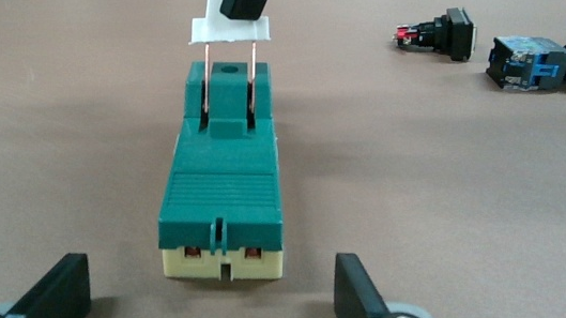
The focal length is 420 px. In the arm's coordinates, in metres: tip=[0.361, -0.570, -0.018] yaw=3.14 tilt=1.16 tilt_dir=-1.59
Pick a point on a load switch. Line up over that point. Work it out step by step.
Load switch: at (219, 180)
Going straight down, the gripper lands at: (212, 277)
Error right in the picture ≈ 0.003 m
Error up in the picture ≈ 0.012 m
Picture right, in the arm's axes = (cos(yaw), sin(yaw)) = (cos(3.14), sin(3.14)) = (-1.000, 0.002)
Picture up, in the arm's axes = (-sin(yaw), cos(yaw)) = (-0.002, -1.000)
Move = error right * picture right + error up * picture up = 0.003 * (-1.000, 0.002) + 0.012 * (-0.002, -1.000) = (-0.003, -0.012) m
New position = tip + move = (0.361, -0.570) + (-0.003, -0.012) = (0.358, -0.582) m
Length of the move = sqrt((-0.003)^2 + (-0.012)^2) = 0.012 m
Lined up before moving (within 0.02 m)? 0.012 < 0.02, so yes
